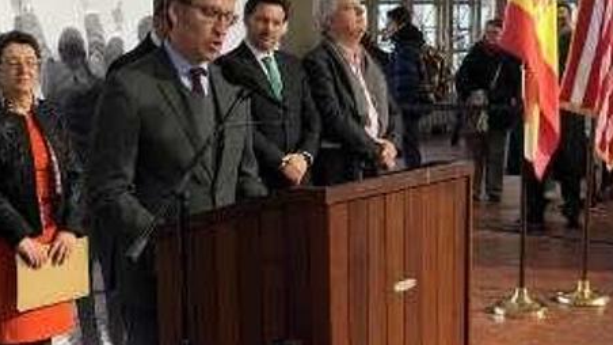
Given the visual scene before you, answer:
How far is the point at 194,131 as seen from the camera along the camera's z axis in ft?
9.34

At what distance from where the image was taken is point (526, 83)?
6.17 metres

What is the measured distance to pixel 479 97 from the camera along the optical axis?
34.2 ft

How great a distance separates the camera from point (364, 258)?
8.55 ft

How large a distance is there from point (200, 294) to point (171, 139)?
391 mm

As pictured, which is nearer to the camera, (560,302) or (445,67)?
(560,302)

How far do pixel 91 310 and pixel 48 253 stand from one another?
712 mm

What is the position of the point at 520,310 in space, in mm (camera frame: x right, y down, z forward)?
(1169, 759, 6317)

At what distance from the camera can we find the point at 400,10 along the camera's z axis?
11.2 meters

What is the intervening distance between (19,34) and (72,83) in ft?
1.89

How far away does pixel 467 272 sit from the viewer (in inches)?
121

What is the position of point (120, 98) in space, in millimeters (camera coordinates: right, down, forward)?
(-457, -182, 2759)

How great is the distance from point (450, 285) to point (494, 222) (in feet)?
21.1

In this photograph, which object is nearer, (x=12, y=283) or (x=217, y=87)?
(x=217, y=87)

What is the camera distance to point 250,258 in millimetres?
2649

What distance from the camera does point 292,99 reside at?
4.88 m

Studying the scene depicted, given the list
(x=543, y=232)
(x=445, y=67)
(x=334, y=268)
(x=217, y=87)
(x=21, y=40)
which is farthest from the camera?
(x=445, y=67)

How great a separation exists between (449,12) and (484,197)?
7.97 metres

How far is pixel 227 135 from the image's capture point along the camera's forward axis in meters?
2.94

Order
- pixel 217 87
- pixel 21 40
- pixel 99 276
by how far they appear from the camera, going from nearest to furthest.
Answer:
pixel 217 87 < pixel 21 40 < pixel 99 276

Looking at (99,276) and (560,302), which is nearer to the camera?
(99,276)

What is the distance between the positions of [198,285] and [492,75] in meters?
7.29

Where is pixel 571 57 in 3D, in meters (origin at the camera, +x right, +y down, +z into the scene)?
(1.47, -0.64, 6.52)
